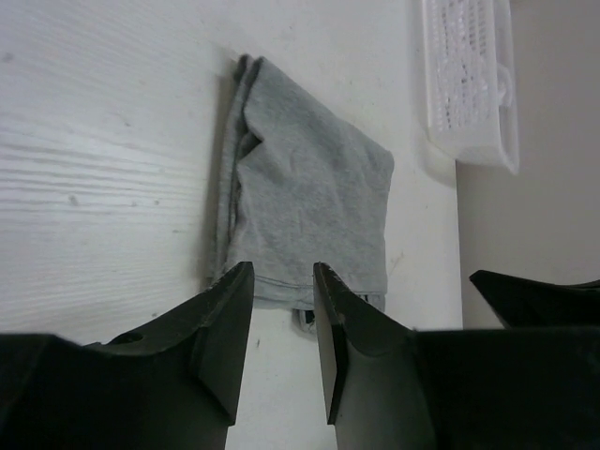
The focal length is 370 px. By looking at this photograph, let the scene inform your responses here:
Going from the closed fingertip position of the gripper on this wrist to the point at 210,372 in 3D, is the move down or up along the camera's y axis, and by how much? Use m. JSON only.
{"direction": "down", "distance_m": 0.017}

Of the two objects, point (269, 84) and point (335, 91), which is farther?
point (335, 91)

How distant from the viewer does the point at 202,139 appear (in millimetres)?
233

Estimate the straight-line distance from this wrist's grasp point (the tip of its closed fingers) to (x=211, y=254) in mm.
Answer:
97

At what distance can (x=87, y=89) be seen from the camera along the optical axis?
0.180 meters

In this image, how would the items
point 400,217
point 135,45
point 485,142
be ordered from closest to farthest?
1. point 135,45
2. point 400,217
3. point 485,142

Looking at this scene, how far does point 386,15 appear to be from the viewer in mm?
476

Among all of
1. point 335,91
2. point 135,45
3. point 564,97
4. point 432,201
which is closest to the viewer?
point 135,45

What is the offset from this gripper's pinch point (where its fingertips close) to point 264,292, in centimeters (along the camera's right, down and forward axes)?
(-1.4, 2.5, 9.6)

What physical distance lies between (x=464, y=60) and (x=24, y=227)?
0.607m

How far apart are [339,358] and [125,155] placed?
0.547 ft

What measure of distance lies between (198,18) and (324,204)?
161 mm

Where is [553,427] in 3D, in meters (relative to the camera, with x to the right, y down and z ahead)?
(0.021, 0.016, 0.029)

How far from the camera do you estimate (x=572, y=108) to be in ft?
2.117

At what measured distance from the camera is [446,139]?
1.851 ft

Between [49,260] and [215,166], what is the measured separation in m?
0.112

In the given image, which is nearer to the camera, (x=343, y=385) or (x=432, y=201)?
(x=343, y=385)

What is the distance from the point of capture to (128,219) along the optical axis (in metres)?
0.194

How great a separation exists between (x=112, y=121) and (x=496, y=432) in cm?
20.7

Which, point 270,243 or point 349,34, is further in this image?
point 349,34

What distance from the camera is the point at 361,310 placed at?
0.304 feet

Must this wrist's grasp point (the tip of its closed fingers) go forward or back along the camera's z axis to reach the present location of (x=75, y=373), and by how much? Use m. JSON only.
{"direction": "back", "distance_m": 0.110}

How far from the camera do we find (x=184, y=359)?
0.218 ft

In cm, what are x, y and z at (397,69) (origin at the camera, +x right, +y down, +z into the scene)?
(14.2, -21.8, 49.4)

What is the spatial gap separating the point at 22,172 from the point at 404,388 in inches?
7.04

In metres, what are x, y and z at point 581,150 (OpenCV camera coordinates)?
(0.508, -0.140, 0.636)

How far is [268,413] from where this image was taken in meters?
0.271
